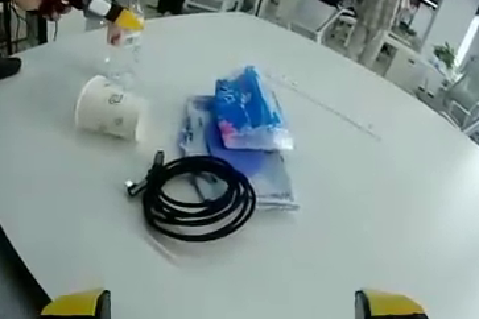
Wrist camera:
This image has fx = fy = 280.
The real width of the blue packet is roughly 8.8cm.
